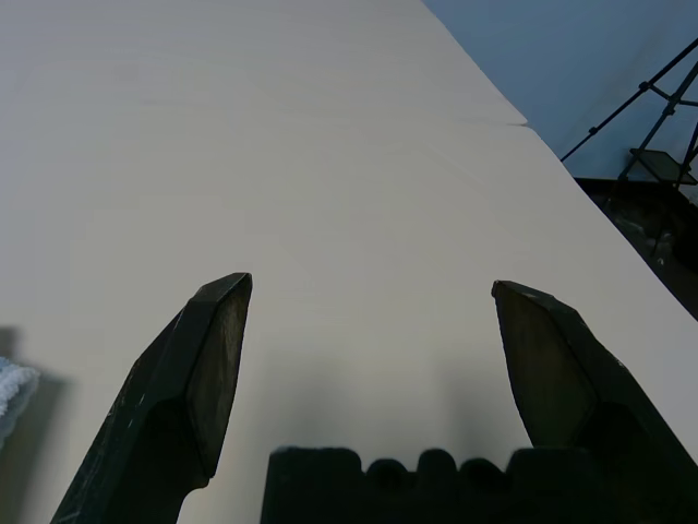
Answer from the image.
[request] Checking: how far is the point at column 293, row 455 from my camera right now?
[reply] 2.5 inches
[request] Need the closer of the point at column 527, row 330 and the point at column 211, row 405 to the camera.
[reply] the point at column 211, row 405
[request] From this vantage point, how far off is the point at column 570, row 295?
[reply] 9.4 inches
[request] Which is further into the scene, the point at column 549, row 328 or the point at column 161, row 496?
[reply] the point at column 549, row 328
